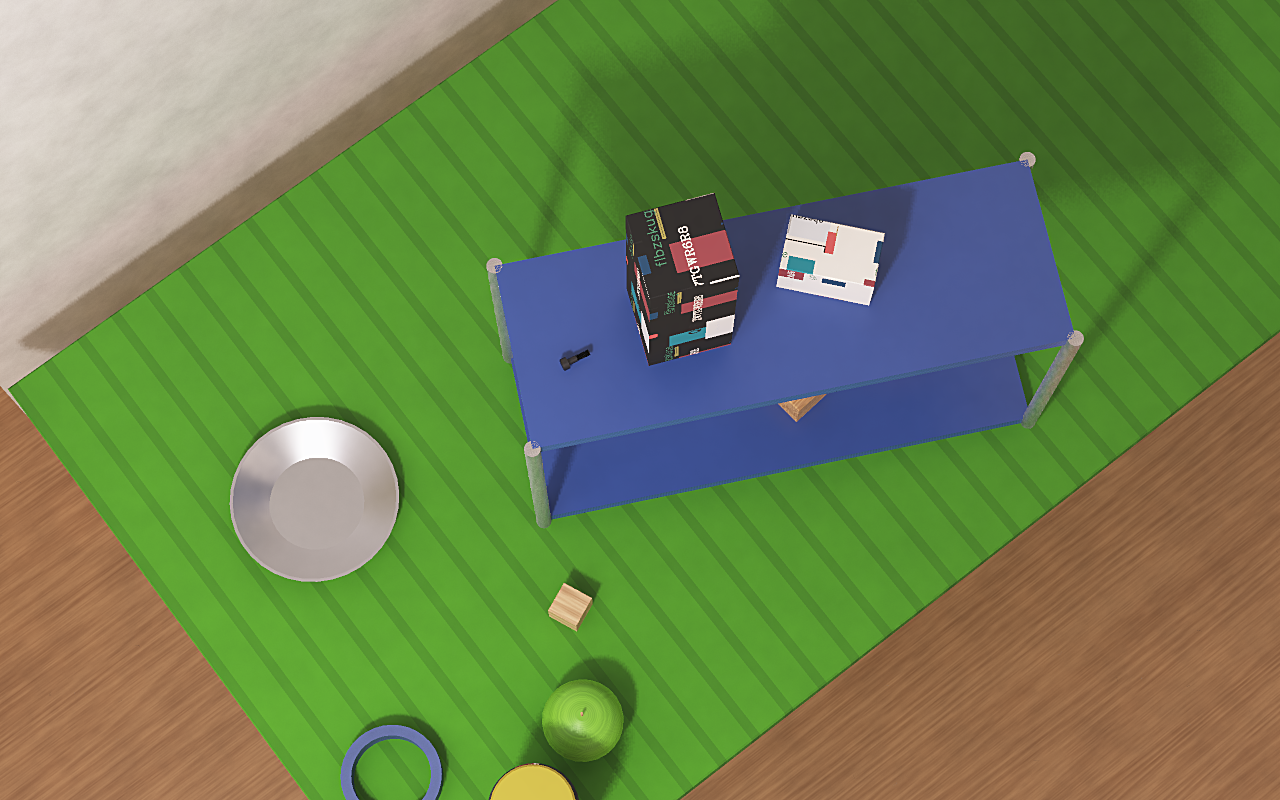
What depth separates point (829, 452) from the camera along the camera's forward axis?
2495 millimetres

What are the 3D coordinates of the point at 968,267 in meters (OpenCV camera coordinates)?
(0.294, -0.119, 2.263)

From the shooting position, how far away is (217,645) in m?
2.46

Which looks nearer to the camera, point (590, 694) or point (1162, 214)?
point (590, 694)

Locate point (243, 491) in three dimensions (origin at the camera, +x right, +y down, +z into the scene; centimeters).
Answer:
(-39.0, 9.0, 248.3)

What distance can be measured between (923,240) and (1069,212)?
0.36m

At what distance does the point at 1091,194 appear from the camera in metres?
2.58

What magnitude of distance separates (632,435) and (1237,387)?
1.31m

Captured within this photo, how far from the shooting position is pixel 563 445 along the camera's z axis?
222.9 centimetres

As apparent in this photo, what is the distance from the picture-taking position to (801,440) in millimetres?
2499

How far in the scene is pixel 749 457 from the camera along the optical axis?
2494 millimetres

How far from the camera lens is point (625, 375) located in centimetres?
223.6

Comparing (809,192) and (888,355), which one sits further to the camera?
(809,192)

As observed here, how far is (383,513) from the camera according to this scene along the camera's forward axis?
247.9 centimetres

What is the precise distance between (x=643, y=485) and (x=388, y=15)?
55.4cm

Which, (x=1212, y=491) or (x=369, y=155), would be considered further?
(x=1212, y=491)

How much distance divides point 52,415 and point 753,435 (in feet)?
2.29
